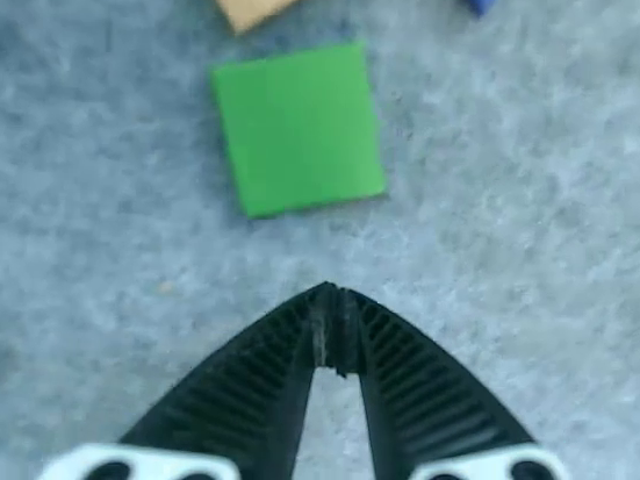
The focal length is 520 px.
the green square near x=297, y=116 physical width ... 3.5 cm
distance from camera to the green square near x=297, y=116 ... 12.1 cm
